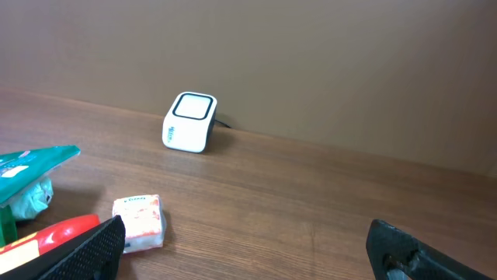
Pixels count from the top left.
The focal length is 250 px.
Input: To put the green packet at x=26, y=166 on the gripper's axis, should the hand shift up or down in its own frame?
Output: Down
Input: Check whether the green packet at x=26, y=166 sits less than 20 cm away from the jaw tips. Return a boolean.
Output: False
